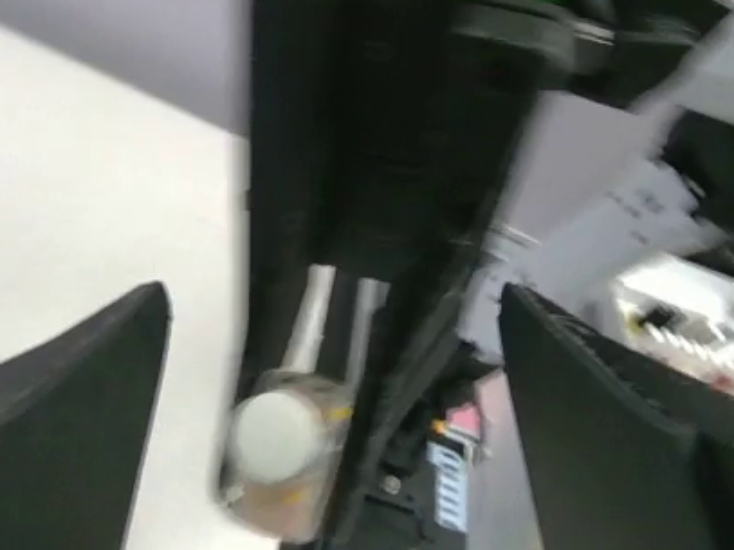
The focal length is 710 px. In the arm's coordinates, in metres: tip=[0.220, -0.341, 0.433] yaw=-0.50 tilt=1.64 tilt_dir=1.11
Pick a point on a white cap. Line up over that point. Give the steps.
White cap: pixel (276, 430)
Where the gripper would land: (271, 372)
Gap right in the image ≈ -0.002 m
Gap up in the image ≈ -0.022 m
Image right, in the arm's axes = (cos(yaw), sin(yaw)) = (cos(-0.50), sin(-0.50)) = (0.878, -0.479)
Image up, in the arm's axes = (-sin(yaw), cos(yaw)) = (0.479, 0.878)
Move = gap right × image right + gap up × image up = -0.002 × (0.878, -0.479) + (-0.022) × (0.479, 0.878) = (-0.012, -0.018) m
Goal = tip + move = (0.220, -0.341) + (-0.012, -0.018) = (0.208, -0.359) m
Length of the move = √((-0.012)² + (-0.018)²) = 0.022 m
Lined up before the move (within 0.02 m)? 0.022 ≥ 0.02, so no
